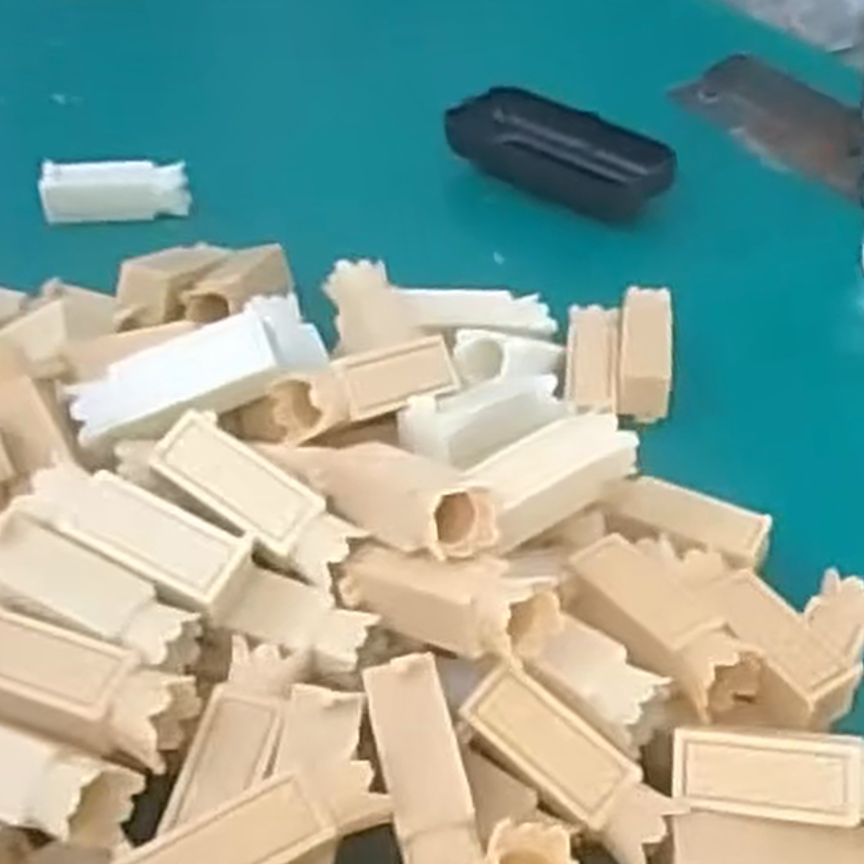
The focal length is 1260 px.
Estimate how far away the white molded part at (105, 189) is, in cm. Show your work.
Endpoints: (38, 193), (190, 191)
Actual span ≈ 6.9 cm
Apparent span = √((190 - 38)² + (193 - 191)²) = 152 px
Distance from the camera = focal length × actual span / apparent span = 1260 × 6.9 / 152 = 57.2 cm
